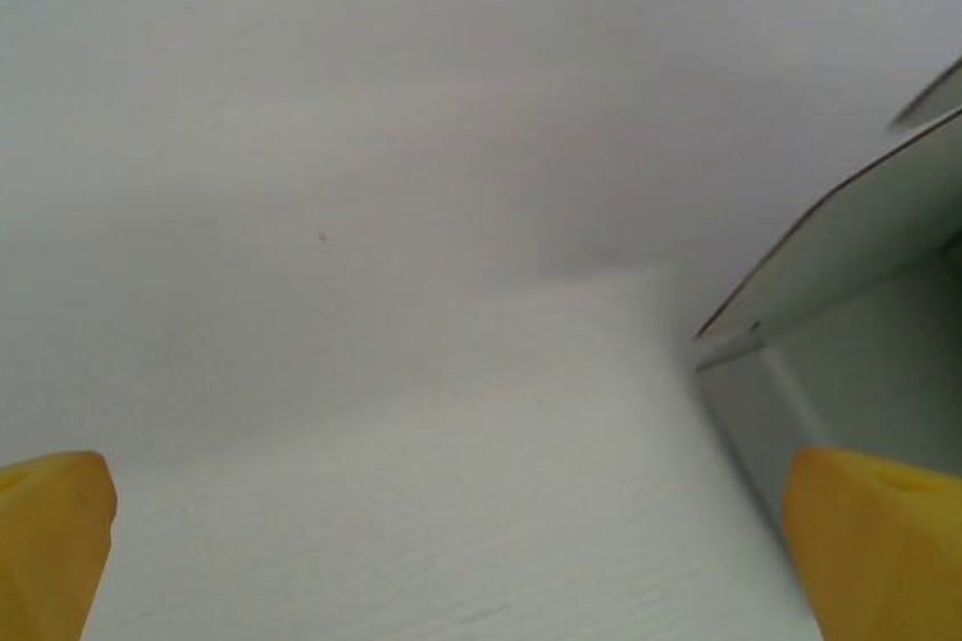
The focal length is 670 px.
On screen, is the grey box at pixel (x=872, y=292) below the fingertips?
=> no
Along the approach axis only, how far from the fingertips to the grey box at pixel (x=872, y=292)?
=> 19.5 cm
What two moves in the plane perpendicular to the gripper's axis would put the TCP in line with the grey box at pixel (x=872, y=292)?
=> right: 20.0 cm, then down: 8.3 cm
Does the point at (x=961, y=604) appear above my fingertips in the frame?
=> no
